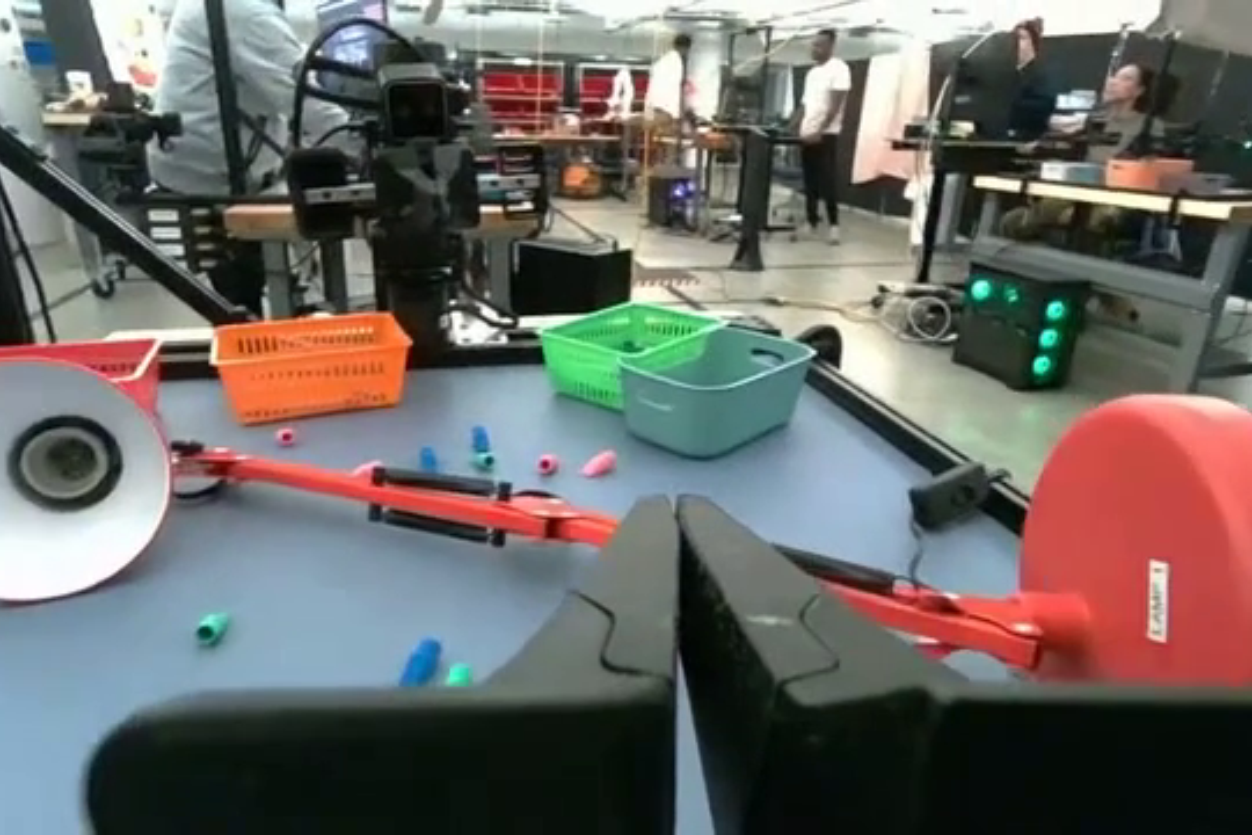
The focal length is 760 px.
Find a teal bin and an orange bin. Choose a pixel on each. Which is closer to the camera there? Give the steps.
Teal bin: pixel (708, 404), depth ~ 52.8 cm
Orange bin: pixel (302, 367), depth ~ 59.1 cm
Comparison: 52.8 < 59.1
Closer: teal bin
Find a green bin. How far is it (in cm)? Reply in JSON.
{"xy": [585, 369], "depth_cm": 63.9}
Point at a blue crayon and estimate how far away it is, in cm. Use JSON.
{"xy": [420, 669], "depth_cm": 32.9}
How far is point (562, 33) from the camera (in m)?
5.093
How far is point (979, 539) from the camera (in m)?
0.449
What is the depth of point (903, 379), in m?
3.287
